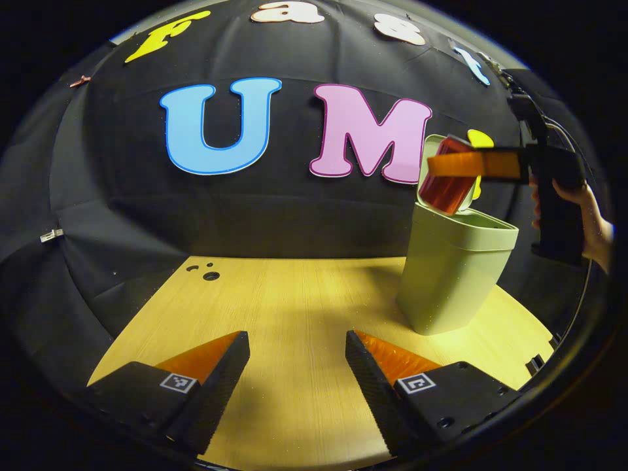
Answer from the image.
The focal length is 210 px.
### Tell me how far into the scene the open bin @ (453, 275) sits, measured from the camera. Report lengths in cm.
Approximately 30.9 cm

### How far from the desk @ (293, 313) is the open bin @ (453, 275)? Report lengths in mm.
Approximately 359 mm

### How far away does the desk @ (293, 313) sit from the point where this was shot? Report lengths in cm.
Approximately 46.2 cm

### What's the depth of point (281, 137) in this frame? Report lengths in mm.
Approximately 485 mm

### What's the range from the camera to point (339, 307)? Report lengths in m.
Approximately 0.498 m

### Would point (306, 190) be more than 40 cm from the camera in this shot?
Yes

